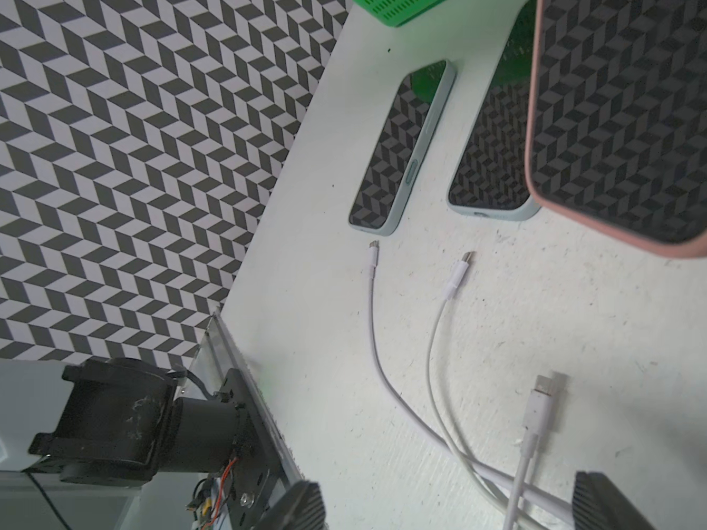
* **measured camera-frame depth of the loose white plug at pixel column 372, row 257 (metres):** 0.297
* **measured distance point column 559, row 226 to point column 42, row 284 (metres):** 0.643
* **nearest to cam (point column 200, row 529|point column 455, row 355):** point column 455, row 355
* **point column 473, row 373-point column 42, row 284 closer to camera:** point column 473, row 373
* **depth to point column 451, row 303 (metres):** 0.214
